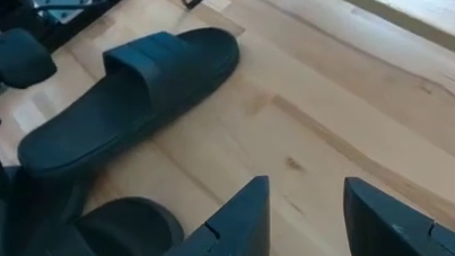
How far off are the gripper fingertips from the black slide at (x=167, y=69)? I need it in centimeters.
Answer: 29.3
